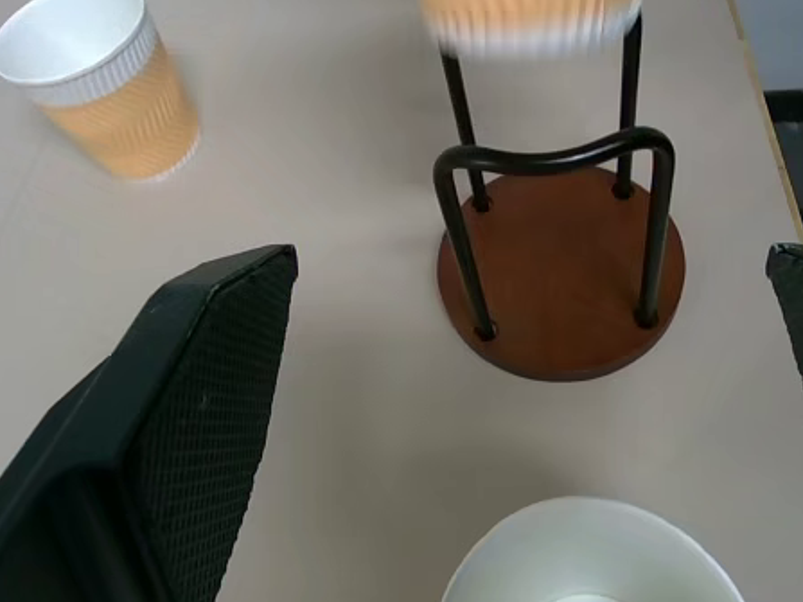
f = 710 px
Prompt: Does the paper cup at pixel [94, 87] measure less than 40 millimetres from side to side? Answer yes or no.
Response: no

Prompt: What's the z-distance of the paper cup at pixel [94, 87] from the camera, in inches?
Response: 12.5 inches

